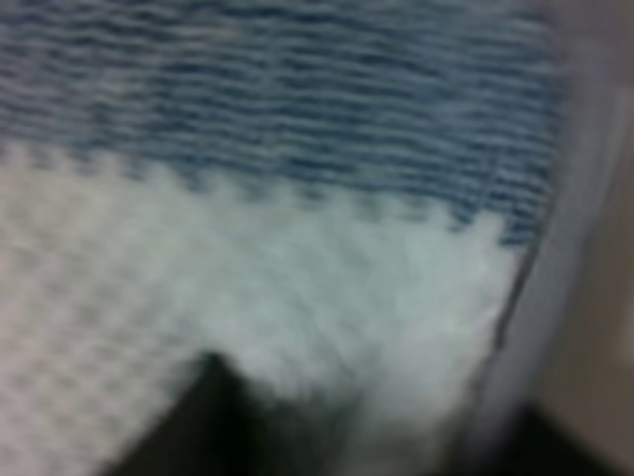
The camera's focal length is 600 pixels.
> Depth estimate for the point at (615, 336), please. Measure in centimetres. Digits only.
11
> From where this photo was taken, how far away is the point at (561, 392) in centimetres? Digits only.
12
> Estimate depth: the point at (604, 328). Measure in centimetres. Digits only.
11
> If I'm looking through this camera, how far away is the point at (590, 410) in centimetres? Digits only.
12
> Say the depth of the point at (608, 452). Measure in centimetres. Digits only.
12
> I'd like the distance from the camera to the point at (610, 314). Measure in centimetres. Digits only.
11
> How far is it from the point at (615, 336) over to the point at (601, 427) in centimetres? Digits only.
2
> Find the depth of the point at (601, 427). Measure in centimetres. Digits only.
12
